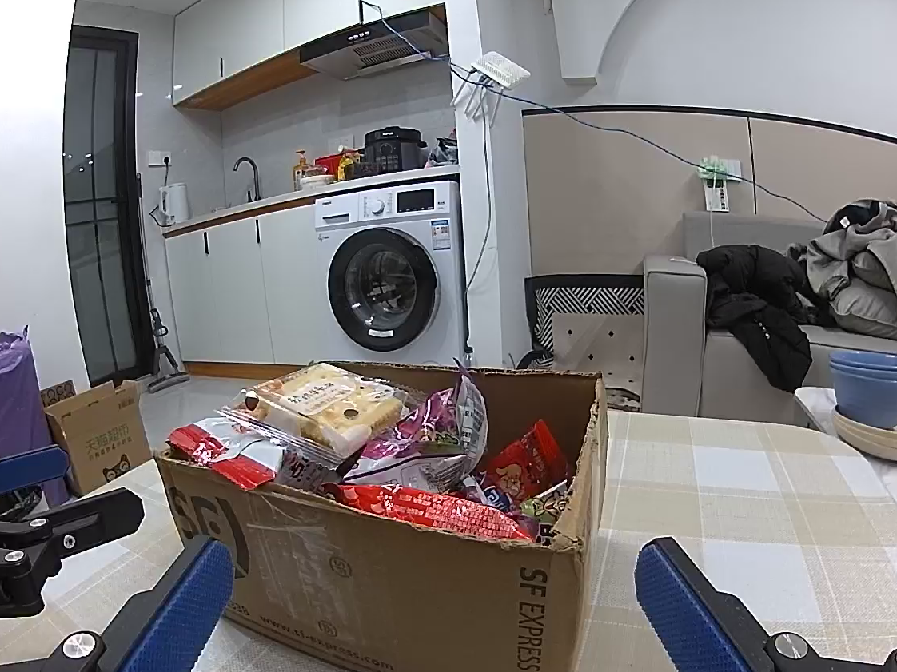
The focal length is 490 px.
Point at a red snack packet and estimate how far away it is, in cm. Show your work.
Location: (529, 467)
Edge pixels: (502, 490), (557, 444)
Span in pixels = sqrt((557 - 502)^2 + (490 - 444)^2) = 72 px
True span ≈ 3.9 cm
Depth = focal length * true span / span in pixels = 490 * 3.9 / 72 = 26.5 cm
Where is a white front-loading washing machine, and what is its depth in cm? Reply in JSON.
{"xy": [392, 254], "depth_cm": 198.1}
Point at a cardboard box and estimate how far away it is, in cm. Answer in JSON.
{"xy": [472, 622], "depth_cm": 16.5}
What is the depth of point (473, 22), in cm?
149.2
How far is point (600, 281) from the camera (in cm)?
209.3
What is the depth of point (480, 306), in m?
1.921
